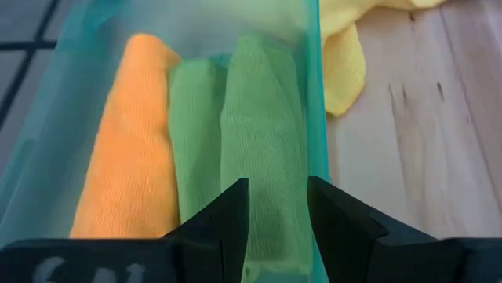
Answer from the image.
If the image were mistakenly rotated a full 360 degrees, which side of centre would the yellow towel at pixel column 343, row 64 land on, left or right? Right.
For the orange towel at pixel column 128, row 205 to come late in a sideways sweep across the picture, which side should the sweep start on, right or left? Right.
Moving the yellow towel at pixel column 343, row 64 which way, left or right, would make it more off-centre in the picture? Right.
